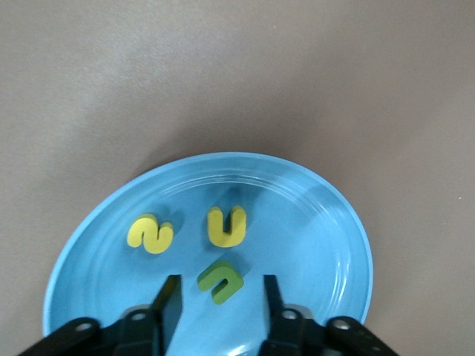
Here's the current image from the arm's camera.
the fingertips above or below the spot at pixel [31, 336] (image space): above
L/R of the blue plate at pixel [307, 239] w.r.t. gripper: right
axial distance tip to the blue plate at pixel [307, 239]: 3 centimetres
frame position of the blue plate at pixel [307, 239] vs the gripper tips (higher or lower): higher
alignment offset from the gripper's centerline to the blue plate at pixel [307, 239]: 6 centimetres to the right and 2 centimetres up
